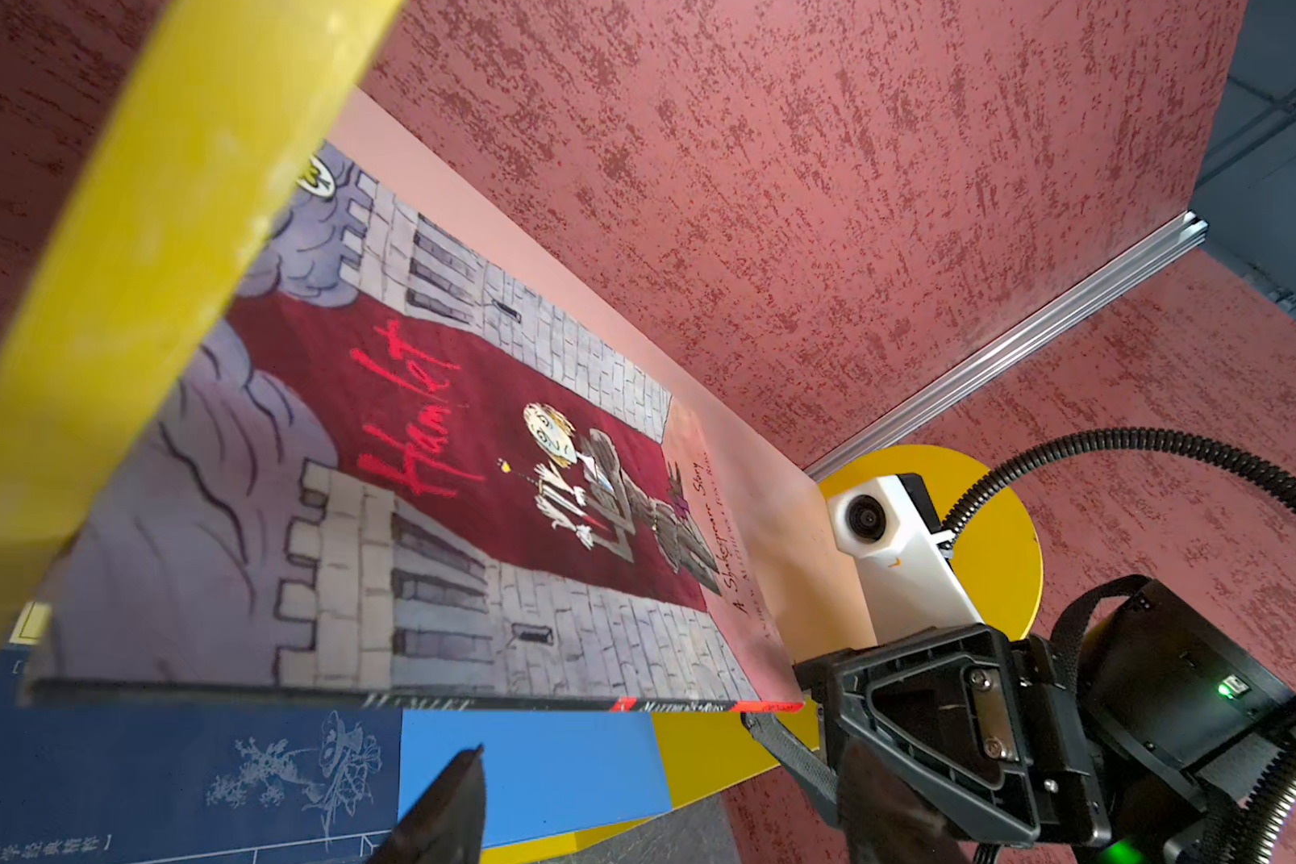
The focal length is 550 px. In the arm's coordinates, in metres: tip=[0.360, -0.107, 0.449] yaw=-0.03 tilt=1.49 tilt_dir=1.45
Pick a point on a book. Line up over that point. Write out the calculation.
Book: pixel (413, 511)
Going straight down, the gripper lands at: (567, 825)
Offset right in the image ≈ -0.052 m
Offset up in the image ≈ 0.036 m
Image right, in the arm's axes = (cos(yaw), sin(yaw)) = (cos(-0.03), sin(-0.03)) = (1.000, -0.030)
Image up, in the arm's axes = (-sin(yaw), cos(yaw)) = (0.030, 1.000)
Move = offset right · image right + offset up · image up = -0.052 · (1.000, -0.030) + 0.036 · (0.030, 1.000) = (-0.051, 0.038) m
Goal = tip + move = (0.360, -0.107) + (-0.051, 0.038) = (0.309, -0.069) m
Length of the move = √((-0.051)² + 0.038²) = 0.064 m
Lined up to begin with (within 0.02 m)? 0.064 ≥ 0.02, so no
